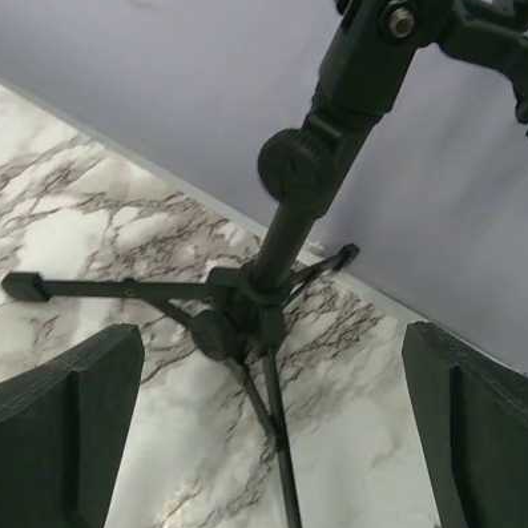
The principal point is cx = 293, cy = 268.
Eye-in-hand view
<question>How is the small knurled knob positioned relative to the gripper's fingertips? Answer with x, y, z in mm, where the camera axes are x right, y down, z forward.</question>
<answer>(6, -48, -11)</answer>
